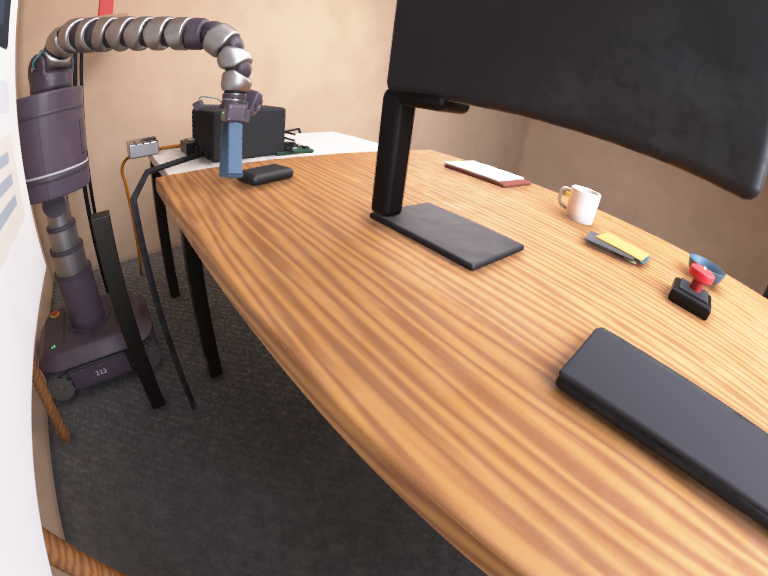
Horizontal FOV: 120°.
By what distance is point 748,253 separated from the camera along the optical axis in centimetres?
254.2

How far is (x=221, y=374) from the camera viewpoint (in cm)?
129.5

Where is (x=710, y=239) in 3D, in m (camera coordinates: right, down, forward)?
(3.588, -0.533, 2.880)

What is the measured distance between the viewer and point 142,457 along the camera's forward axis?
91.7cm

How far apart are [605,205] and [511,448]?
4.488 m

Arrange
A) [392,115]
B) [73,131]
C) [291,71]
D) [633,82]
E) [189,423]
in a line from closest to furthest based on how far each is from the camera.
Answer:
1. [633,82]
2. [392,115]
3. [73,131]
4. [189,423]
5. [291,71]

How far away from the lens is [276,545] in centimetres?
78.5

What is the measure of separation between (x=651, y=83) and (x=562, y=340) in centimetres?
33.6

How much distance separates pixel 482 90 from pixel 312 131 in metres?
2.261

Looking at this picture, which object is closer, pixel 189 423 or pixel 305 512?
pixel 305 512

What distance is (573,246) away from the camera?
74.3 cm

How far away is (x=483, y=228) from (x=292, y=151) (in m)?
0.830

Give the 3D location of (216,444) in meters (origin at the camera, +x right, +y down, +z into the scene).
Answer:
(-0.544, 0.508, 1.031)

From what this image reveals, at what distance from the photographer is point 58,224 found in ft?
2.931

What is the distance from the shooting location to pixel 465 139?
142.04 inches

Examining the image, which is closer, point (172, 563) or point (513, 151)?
point (172, 563)

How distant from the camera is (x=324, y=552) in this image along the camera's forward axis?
2.593 feet

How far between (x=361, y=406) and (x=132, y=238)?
7.395ft

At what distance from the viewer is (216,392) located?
1219 mm

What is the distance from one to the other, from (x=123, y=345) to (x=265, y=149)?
2.954ft

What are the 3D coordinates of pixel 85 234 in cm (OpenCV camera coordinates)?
(-178.0, -31.9, 166.5)

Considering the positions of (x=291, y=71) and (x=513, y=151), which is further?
(x=513, y=151)

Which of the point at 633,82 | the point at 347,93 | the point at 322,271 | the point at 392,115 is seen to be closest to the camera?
the point at 633,82
